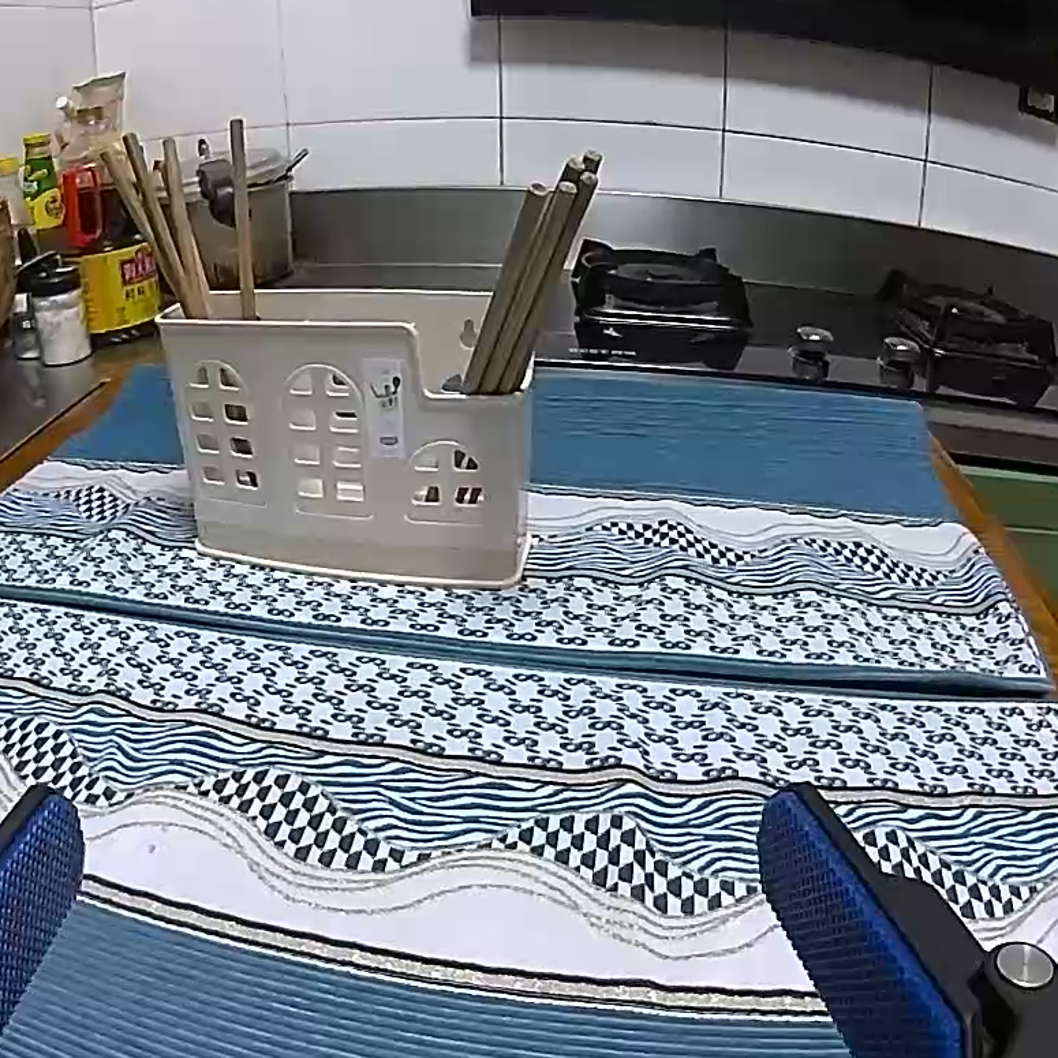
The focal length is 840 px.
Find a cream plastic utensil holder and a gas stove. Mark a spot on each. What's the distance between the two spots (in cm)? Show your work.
Cream plastic utensil holder: at (329, 451), depth ≈ 42.3 cm
Gas stove: at (655, 309), depth ≈ 92.8 cm
Difference in the image plane ≈ 40.3 cm
Depth difference = 92.8 - 42.3 = 50.5 cm
Distance = sqrt(difference in the image plane^2 + depth difference^2) = sqrt(40.3^2 + 50.5^2) = 64.6 cm
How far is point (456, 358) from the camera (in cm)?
44.0
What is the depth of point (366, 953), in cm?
26.7
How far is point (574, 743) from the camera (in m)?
0.35
